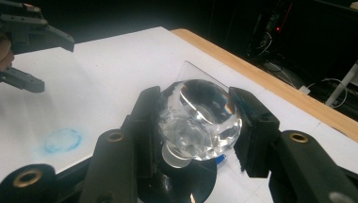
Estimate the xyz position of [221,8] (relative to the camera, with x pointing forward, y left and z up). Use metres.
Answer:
(1.470, -0.304, 0.676)

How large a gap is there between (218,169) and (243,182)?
3.7 centimetres

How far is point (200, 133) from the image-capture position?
0.277ft

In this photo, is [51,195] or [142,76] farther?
[142,76]

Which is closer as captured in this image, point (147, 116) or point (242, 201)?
point (147, 116)

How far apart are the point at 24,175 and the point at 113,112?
303 mm

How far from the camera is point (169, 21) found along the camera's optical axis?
1.23m

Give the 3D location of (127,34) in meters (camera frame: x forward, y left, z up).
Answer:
(0.594, 0.150, 0.196)

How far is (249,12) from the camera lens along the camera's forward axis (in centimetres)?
150.3

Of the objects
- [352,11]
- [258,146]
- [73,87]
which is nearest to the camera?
[258,146]

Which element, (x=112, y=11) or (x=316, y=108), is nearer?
(x=316, y=108)

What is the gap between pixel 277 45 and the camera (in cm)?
193.1

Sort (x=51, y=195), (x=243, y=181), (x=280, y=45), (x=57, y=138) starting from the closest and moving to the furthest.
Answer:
(x=51, y=195), (x=243, y=181), (x=57, y=138), (x=280, y=45)

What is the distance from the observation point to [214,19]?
1.50 m

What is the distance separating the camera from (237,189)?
0.877ft

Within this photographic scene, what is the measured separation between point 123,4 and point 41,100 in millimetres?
711

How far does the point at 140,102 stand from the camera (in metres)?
0.09

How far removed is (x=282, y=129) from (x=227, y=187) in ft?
0.54

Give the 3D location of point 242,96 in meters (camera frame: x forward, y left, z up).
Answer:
(0.095, -0.029, 0.002)

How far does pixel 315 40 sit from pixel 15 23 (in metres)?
1.90

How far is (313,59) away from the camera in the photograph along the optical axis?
5.412ft

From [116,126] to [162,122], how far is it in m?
0.26

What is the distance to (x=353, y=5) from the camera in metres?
0.91
